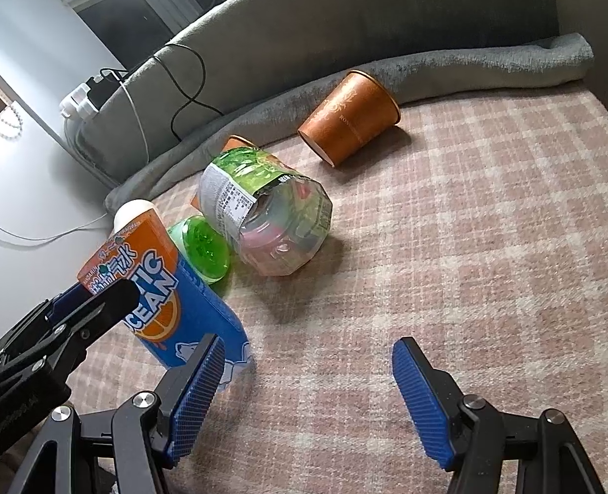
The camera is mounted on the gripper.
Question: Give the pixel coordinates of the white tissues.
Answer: not in view

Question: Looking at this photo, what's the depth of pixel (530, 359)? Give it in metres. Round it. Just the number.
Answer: 0.13

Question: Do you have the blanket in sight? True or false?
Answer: true

